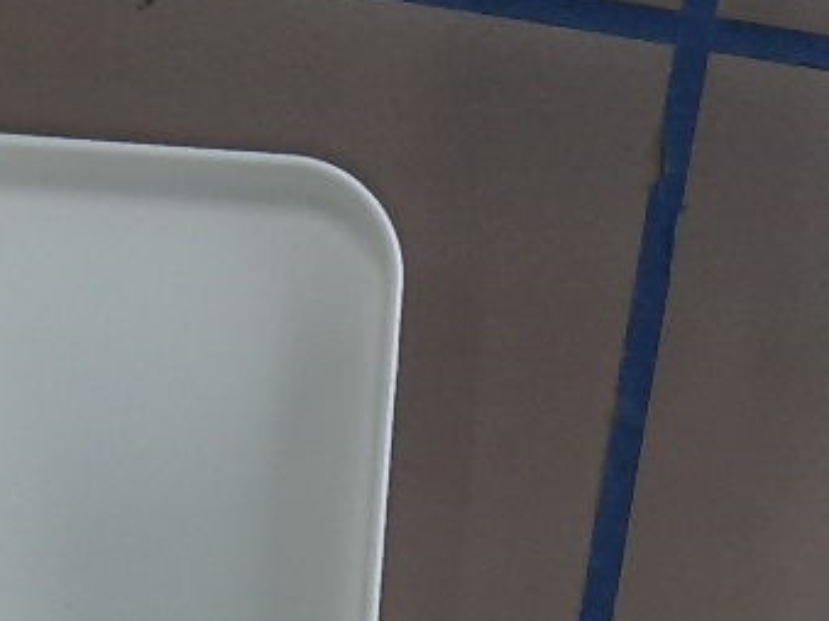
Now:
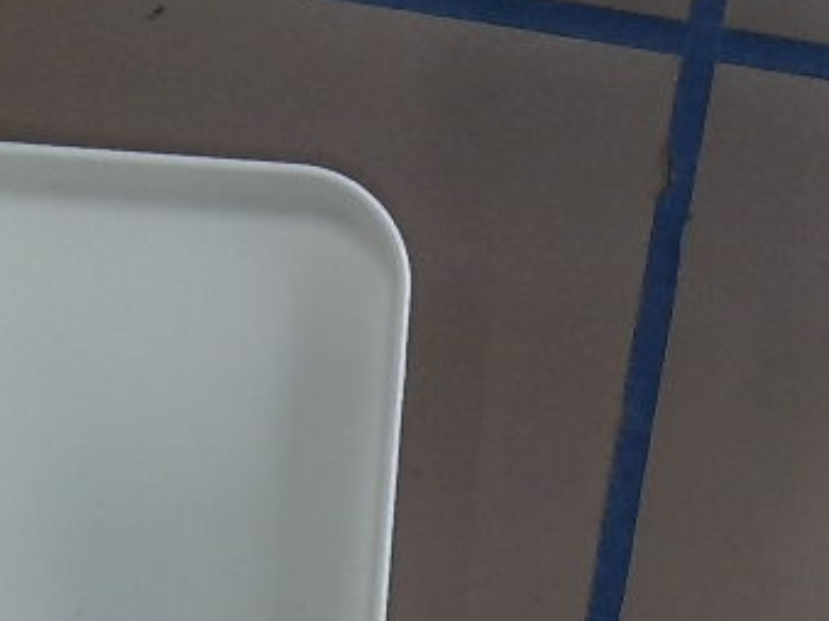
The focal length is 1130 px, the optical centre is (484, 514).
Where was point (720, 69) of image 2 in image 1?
[713, 59]
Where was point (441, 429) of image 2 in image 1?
[434, 421]
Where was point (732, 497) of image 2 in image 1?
[726, 489]
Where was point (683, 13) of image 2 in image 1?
[676, 2]
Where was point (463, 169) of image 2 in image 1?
[455, 161]
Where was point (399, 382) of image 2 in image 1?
[392, 374]
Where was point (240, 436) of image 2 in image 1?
[233, 429]
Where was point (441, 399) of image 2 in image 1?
[434, 391]
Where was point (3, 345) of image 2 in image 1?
out of view
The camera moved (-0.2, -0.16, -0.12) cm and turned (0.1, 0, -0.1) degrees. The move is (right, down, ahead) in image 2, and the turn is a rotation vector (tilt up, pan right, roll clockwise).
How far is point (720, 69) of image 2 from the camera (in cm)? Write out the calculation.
Match in image 1: (713, 59)
Lens distortion: small
With the camera's turn undone = (713, 59) rotated by (-0.1, 0, 0.1) degrees = (714, 62)
Shift in y = 62 - 69 = -7 px, too small to triangulate
Depth ≈ 33.4 cm
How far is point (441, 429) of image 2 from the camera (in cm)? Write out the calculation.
Match in image 1: (434, 421)
Lens distortion: small
With the camera's turn undone = (434, 421) rotated by (-0.1, 0, 0.1) degrees = (434, 423)
Shift in x = 434 - 441 = -7 px, too small to triangulate
Depth ≈ 33.7 cm
